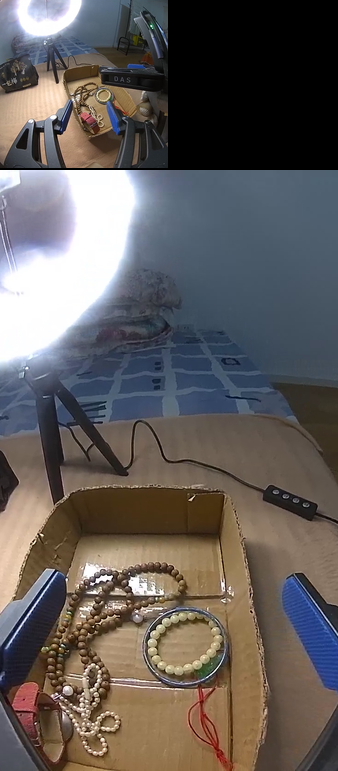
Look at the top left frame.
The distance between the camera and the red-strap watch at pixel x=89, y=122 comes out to 0.16 metres.
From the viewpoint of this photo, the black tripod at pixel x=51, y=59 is 0.32 metres away.
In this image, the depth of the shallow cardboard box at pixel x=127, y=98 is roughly 0.23 metres.
